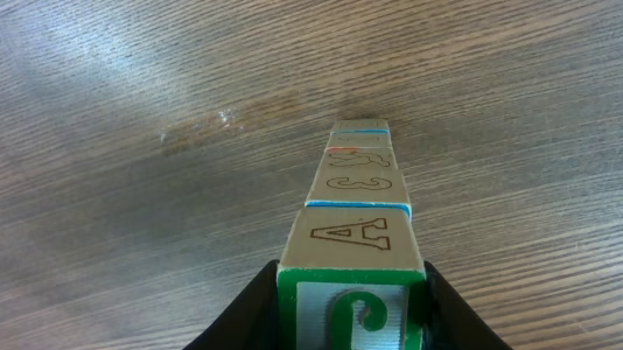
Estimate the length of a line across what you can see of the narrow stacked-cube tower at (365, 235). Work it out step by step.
True span ≈ 2.9 cm
Edge pixels: (289, 235), (413, 235)
Apparent span = 413 - 289 = 124 px
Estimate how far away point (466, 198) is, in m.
0.23
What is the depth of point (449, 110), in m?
0.22
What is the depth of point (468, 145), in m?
0.22
